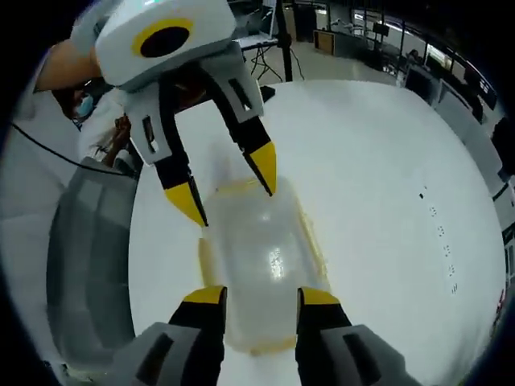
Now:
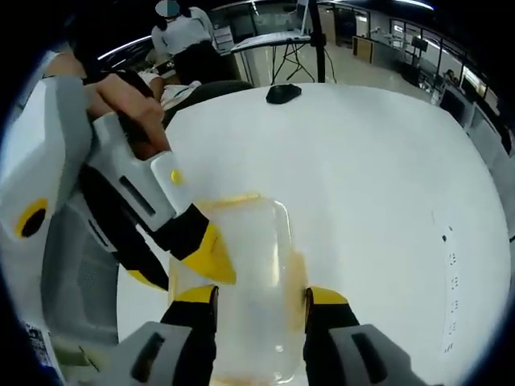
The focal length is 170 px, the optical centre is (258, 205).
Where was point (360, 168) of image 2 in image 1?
[339, 150]
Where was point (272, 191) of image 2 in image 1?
hidden
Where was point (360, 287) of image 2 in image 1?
[361, 244]
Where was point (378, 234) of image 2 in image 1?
[365, 200]
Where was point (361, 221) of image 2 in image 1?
[349, 192]
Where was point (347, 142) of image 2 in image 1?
[324, 131]
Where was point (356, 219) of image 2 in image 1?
[344, 191]
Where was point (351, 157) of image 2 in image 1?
[330, 142]
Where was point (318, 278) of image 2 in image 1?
[324, 243]
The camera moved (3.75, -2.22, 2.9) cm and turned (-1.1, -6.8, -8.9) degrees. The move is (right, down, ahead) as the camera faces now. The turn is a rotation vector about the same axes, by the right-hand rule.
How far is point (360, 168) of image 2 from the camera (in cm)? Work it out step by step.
Same point in image 1: (339, 150)
Lens distortion: too large to triangulate
Estimated depth ~ 23.6 cm
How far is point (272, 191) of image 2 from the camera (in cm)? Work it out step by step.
Same point in image 1: hidden, so can't triangulate
Estimated depth ~ 24.6 cm
